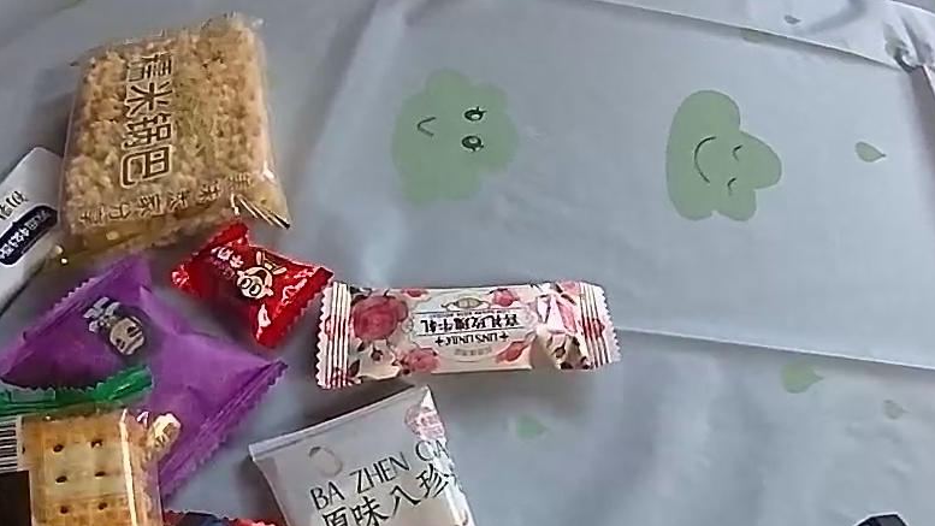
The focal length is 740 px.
Q: A laser rangefinder at the camera fires one pulse that strikes both the small red candy @ (249, 285) and the cracker pack @ (64, 520). Does the reflection off the small red candy @ (249, 285) come back earlier? Answer in JSON.
A: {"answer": "no"}
Q: Would the lens need a longer focus distance for the cracker pack @ (64, 520) than for the rice cake pack @ (171, 133)? Answer in JSON.
A: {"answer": "no"}
Q: Measured horizontally, which side edge of the photo is a shorter distance from the cracker pack @ (64, 520): right or left? Answer in JSON.
A: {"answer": "left"}
Q: Tap the rose-patterned bar @ (465, 331) on its left side, camera view. Does the rose-patterned bar @ (465, 331) end up farther or closer, relative to the cracker pack @ (64, 520)? Answer in JSON.
A: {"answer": "farther"}
Q: Suppose the rose-patterned bar @ (465, 331) leans over sideways onto the small red candy @ (249, 285). Which side of the rose-patterned bar @ (465, 331) should be propped, left or right, camera's view? Answer in JSON.
A: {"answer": "left"}
